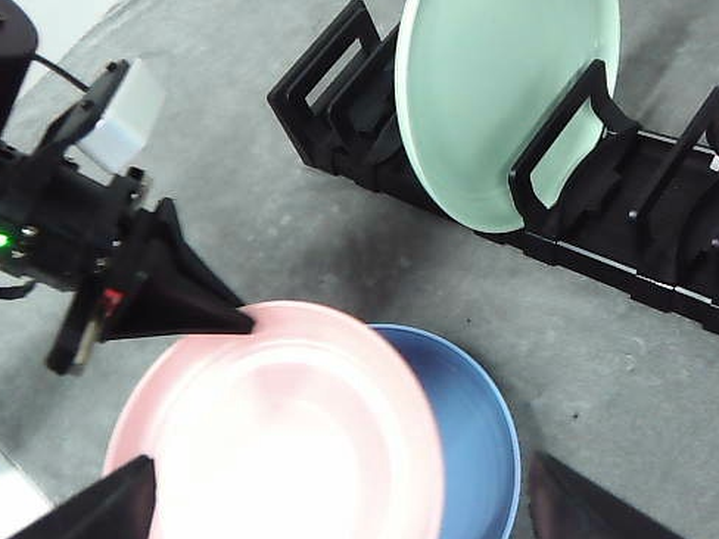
Input: What is the fingertip distance to the green plate seen at column 507, row 75? I need it in metres. No need to be exact.
Output: 0.38 metres
Input: In 3D, how far are the fingertips from the rack seen at column 684, row 215? I need it in metres. No need to be exact.
Output: 0.37 metres
